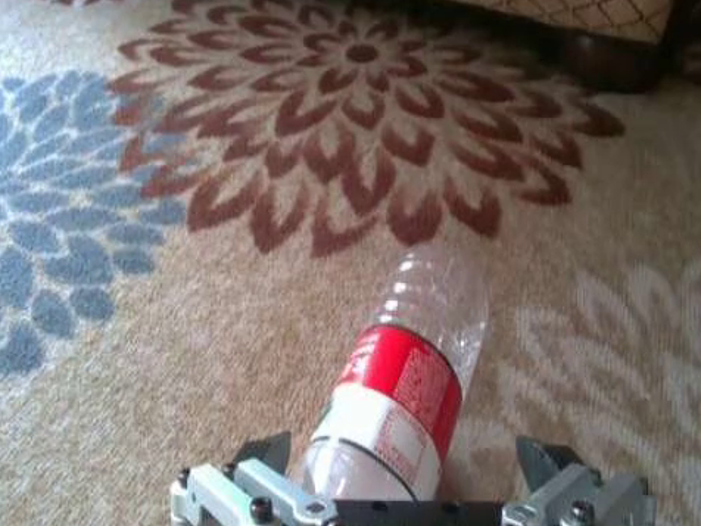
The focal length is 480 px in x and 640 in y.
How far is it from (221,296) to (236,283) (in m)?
0.013

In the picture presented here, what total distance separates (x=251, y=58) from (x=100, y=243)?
26.4cm

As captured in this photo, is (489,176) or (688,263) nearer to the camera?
(688,263)

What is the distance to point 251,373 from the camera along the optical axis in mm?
311

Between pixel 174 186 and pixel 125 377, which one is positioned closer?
pixel 125 377

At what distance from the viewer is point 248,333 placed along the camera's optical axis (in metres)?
0.330

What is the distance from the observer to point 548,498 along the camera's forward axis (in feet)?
0.402

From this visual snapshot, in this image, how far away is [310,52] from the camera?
580mm

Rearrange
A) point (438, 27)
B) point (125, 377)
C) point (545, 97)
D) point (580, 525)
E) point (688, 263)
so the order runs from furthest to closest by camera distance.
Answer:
point (438, 27), point (545, 97), point (688, 263), point (125, 377), point (580, 525)

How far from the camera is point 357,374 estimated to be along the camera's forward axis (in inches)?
9.13

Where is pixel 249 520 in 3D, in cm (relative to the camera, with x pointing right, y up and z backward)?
(-2.5, -4.9, -12.0)

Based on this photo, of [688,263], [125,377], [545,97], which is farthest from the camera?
[545,97]

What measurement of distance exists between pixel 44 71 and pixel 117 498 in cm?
45.8

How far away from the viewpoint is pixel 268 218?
0.402 metres

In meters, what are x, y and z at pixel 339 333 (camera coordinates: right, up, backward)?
(-0.007, -0.036, -0.326)

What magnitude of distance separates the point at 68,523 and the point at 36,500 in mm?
24

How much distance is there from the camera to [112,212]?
1.361 feet

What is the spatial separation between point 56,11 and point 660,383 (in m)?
0.773

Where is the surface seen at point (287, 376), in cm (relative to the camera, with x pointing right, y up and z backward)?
(-4.0, -5.5, -30.8)

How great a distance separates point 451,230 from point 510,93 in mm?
195

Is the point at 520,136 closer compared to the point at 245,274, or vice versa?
the point at 245,274

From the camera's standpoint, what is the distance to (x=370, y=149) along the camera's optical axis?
1.495 ft

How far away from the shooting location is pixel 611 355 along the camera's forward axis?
304 millimetres
